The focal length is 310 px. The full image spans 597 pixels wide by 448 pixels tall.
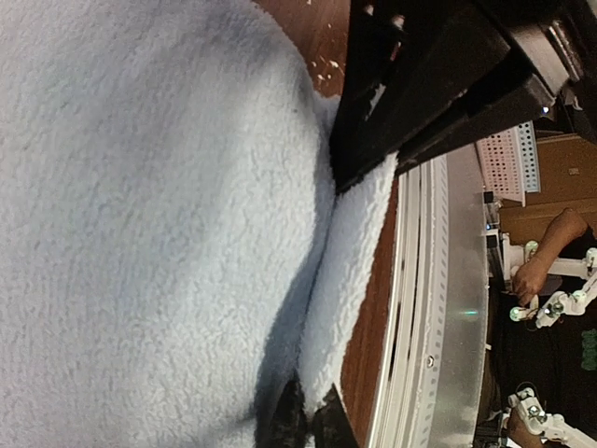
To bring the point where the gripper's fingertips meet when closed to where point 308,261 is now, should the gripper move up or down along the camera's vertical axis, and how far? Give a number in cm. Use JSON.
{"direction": "up", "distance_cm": 4.5}

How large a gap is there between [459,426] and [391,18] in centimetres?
47.8

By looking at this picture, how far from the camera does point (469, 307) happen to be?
0.400m

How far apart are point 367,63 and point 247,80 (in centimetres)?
4.6

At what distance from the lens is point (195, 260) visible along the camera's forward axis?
2.67 inches

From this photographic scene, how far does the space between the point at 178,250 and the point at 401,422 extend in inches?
7.96

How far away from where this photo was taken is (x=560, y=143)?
1925mm

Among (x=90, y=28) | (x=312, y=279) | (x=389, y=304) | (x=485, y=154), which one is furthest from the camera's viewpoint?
(x=485, y=154)

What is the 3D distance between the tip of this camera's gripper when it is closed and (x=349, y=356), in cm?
5.2

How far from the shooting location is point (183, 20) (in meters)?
0.066

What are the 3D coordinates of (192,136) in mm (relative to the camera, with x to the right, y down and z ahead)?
(-27, -23, 69)

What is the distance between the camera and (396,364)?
0.184 metres

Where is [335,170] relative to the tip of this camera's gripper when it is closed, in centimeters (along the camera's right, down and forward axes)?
(0.9, -7.5, 1.6)

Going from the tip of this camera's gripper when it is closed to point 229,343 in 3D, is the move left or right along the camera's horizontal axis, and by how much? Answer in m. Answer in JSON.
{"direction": "left", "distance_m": 0.020}

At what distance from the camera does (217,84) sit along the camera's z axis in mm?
74

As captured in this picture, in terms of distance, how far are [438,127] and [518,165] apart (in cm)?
68.0

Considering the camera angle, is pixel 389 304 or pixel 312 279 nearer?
pixel 312 279

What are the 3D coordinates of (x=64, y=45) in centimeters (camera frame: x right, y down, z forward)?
(-5.1, -4.0, 4.4)

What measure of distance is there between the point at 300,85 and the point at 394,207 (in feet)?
0.402

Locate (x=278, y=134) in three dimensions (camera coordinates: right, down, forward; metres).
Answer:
(-0.008, -0.028, 0.088)

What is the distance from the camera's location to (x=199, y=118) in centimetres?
7.0

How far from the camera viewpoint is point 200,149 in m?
0.070

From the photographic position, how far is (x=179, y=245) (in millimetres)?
65

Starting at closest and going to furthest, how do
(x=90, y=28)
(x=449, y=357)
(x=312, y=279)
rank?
(x=90, y=28) < (x=312, y=279) < (x=449, y=357)

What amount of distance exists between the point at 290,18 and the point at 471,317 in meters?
0.438

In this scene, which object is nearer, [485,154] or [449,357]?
[449,357]

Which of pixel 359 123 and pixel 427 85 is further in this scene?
pixel 359 123
